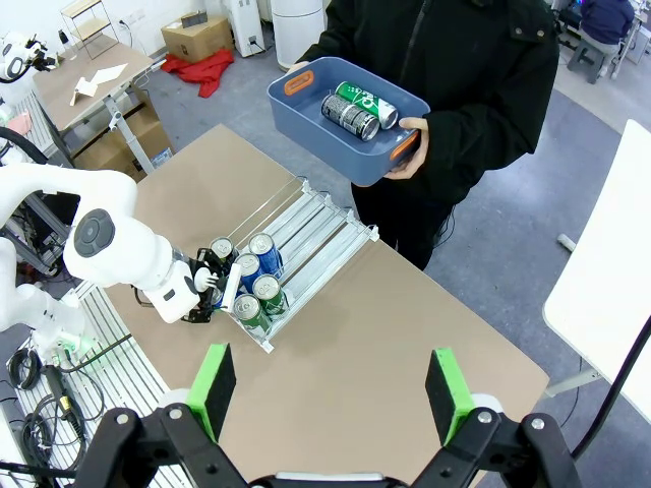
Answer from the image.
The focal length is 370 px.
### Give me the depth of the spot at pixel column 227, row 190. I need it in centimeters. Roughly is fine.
98 centimeters

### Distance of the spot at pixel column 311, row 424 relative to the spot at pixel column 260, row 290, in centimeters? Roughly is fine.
29 centimeters

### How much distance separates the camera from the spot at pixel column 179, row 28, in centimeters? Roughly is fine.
260 centimeters

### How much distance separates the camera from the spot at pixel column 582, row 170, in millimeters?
2071 millimeters

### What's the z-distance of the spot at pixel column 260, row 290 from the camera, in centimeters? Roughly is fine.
68 centimeters

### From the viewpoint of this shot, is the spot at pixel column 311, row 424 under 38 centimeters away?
No

